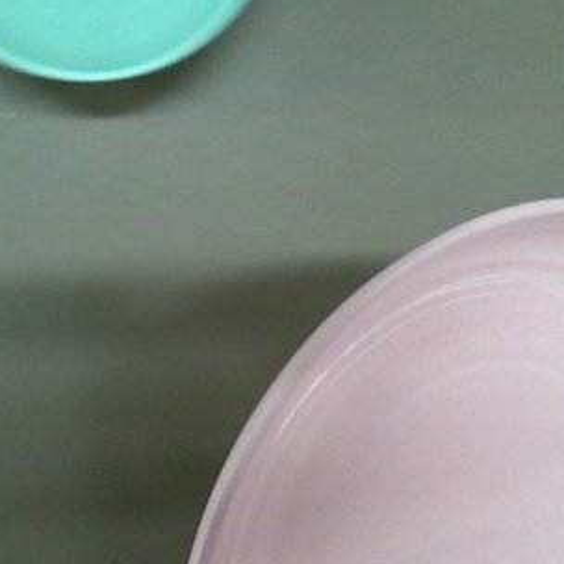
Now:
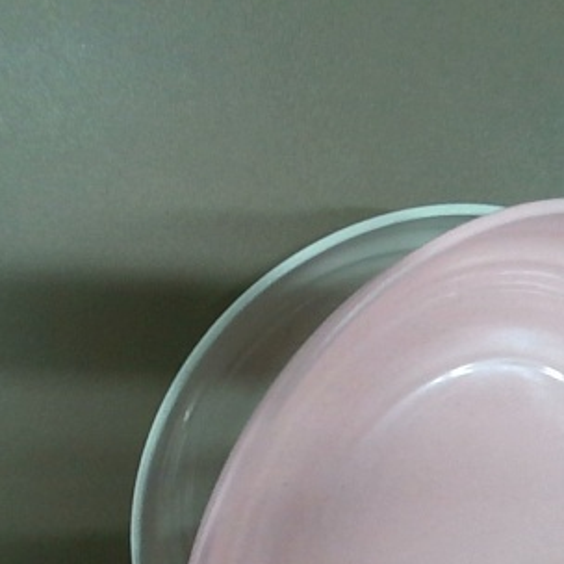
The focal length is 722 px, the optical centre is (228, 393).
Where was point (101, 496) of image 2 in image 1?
out of view
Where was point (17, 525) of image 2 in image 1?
out of view
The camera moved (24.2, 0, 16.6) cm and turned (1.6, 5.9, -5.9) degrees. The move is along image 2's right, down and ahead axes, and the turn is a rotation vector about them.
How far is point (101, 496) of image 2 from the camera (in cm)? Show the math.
Same point in image 1: out of view, so can't triangulate
Depth ≈ 23.5 cm
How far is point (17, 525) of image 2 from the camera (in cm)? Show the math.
Same point in image 1: out of view, so can't triangulate
Depth ≈ 23.1 cm
